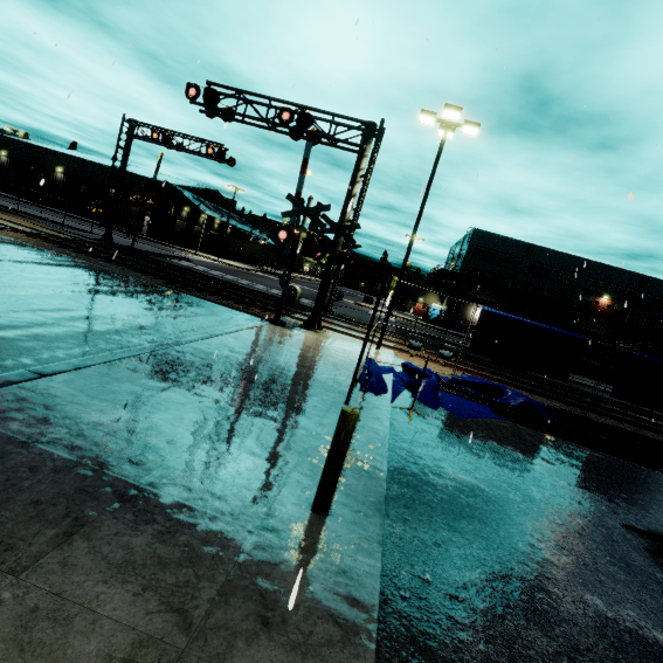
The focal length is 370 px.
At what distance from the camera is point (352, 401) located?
27.3ft

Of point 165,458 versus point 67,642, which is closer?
point 67,642

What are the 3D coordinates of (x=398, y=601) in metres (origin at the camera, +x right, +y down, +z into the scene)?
(0.62, 2.49, 3.51)

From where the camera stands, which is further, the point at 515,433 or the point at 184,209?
the point at 184,209

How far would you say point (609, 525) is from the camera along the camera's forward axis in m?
6.25

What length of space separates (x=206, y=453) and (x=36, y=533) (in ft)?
6.13

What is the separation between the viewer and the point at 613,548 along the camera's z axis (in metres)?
5.53

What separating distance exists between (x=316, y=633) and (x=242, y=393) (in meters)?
4.54

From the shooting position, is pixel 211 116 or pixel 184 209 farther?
pixel 184 209

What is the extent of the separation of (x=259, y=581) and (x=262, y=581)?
3cm

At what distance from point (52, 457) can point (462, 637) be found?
4.24 m

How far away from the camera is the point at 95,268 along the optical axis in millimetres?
17200

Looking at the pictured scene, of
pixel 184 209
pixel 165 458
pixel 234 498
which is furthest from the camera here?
pixel 184 209

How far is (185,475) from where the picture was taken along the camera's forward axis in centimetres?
421

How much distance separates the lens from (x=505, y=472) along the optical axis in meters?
7.21

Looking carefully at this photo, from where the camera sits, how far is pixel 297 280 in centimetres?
6675

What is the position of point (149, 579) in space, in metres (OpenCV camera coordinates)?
(-1.35, 1.85, 2.90)

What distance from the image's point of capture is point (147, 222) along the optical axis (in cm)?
5530

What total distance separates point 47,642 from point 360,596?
219 centimetres

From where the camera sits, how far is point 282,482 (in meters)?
4.59

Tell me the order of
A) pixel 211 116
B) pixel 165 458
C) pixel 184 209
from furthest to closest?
pixel 184 209 → pixel 211 116 → pixel 165 458

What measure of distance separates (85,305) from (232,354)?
16.0ft

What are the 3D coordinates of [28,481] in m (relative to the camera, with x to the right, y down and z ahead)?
(-2.72, 1.34, 3.52)
